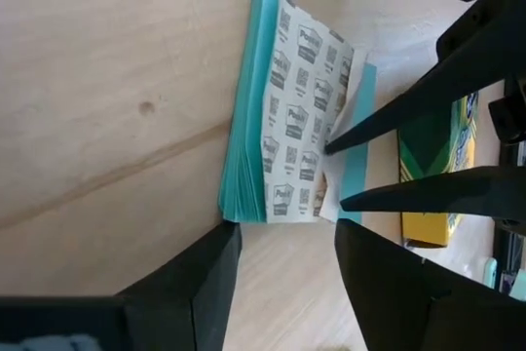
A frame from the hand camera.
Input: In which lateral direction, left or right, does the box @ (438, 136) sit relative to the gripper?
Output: Easy: right.
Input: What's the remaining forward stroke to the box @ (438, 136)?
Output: About 9.2 centimeters, forward only.
